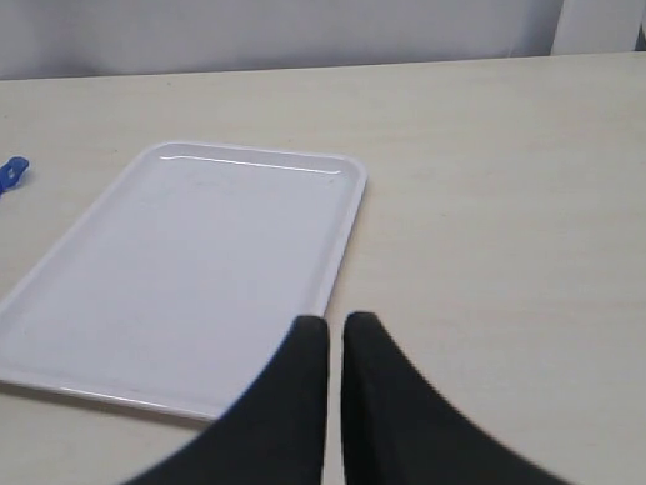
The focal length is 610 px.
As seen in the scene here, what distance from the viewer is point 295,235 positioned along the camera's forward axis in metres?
0.440

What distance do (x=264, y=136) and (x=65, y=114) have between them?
0.210 metres

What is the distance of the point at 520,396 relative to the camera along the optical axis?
12.97 inches

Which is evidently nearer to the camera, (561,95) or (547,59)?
(561,95)

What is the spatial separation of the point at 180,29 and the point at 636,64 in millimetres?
504

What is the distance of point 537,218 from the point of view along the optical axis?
0.454 metres

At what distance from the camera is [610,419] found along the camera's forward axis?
318 mm

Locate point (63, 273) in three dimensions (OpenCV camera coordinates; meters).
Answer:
(-0.173, 0.020, 0.411)

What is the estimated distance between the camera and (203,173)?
51.1 centimetres

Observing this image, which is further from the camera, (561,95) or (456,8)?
(456,8)

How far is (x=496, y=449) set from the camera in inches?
2.82

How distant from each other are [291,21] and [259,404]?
0.655 m

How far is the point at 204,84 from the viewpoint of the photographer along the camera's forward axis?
0.663 metres

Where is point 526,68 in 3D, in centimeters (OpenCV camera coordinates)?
(22.4, -19.2, 67.8)

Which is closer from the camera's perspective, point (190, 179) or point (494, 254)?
point (494, 254)

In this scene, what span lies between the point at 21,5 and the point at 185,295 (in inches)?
17.78

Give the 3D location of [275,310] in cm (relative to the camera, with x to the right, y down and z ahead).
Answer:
(-2.9, 4.2, 38.2)

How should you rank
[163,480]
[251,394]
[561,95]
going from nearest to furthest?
[163,480] → [251,394] → [561,95]

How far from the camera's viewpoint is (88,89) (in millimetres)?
657

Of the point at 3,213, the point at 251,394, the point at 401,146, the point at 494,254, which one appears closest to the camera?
the point at 251,394

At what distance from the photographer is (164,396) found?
0.331 meters

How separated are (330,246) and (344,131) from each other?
0.176 metres

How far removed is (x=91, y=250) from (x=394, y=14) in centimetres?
43.3
